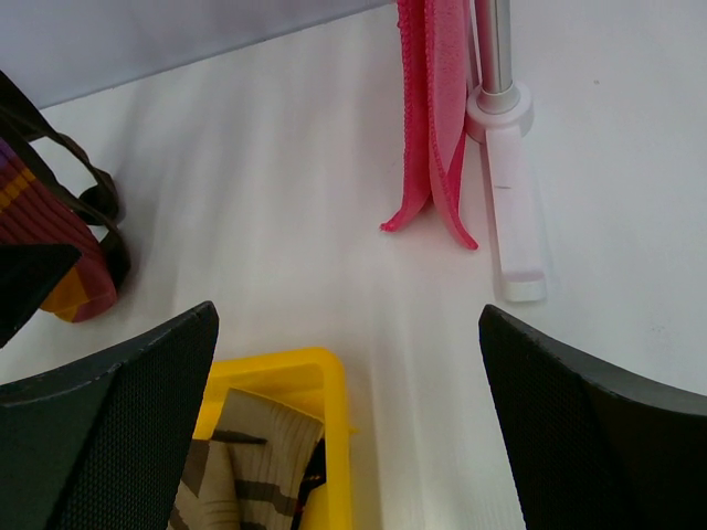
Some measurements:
**Question:** Distance from the jaw tips to the plain pink-red cloth @ (433, 27) along the approach axis?
**Answer:** 12.2 centimetres

**Question:** Distance, please: fingertips to the yellow bin @ (305, 380).
**Answer:** 17.3 centimetres

**Question:** What's the horizontal offset of the plain pink-red cloth @ (433, 27) from the tool tip in this view?
**Answer:** right 3.7 centimetres

